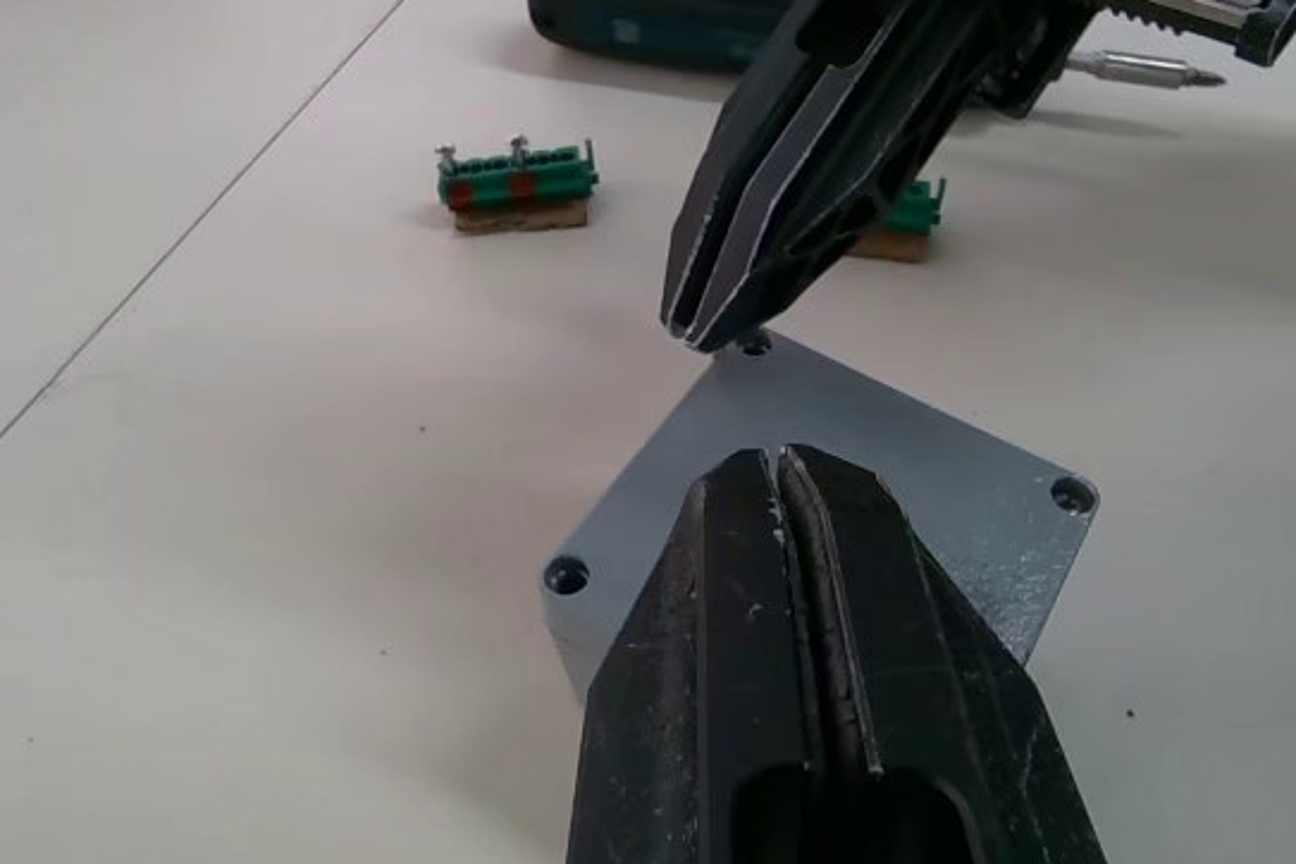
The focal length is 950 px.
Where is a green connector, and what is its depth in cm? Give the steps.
Pixel: (531, 175)
Edges: (439, 181), (594, 165)
Span in the image = sqrt((594 - 439)^2 + (181 - 165)^2) = 156 px
Actual span: about 4.7 cm
Depth = focal length * actual span / span in the image = 950 * 4.7 / 156 = 28.6 cm
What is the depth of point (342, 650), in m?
0.214
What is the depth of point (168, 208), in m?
0.309
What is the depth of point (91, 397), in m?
0.265
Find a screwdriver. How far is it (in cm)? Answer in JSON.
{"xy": [648, 3], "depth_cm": 31.7}
